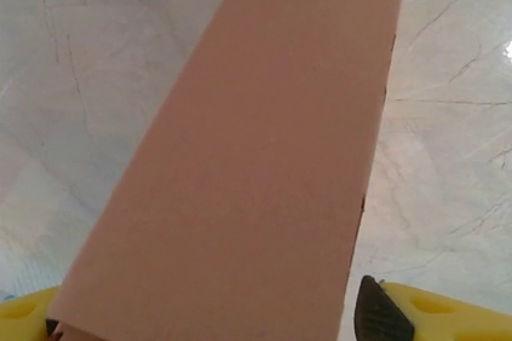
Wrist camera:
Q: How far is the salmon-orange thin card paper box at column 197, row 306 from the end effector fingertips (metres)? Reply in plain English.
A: The separation between the fingertips and the salmon-orange thin card paper box measures 0.026 m.
